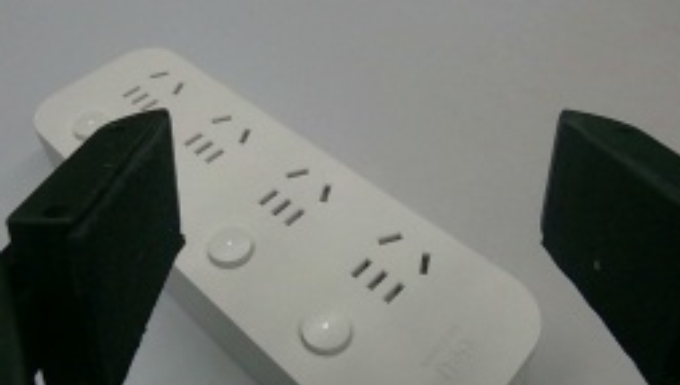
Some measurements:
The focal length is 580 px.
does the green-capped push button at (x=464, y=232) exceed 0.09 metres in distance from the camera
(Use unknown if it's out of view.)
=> unknown
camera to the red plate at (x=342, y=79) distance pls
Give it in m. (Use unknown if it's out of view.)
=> unknown
what is distance of the strip at (x=291, y=257) to the camera
Give it in m. (Use unknown if it's out of view.)
=> 0.181 metres
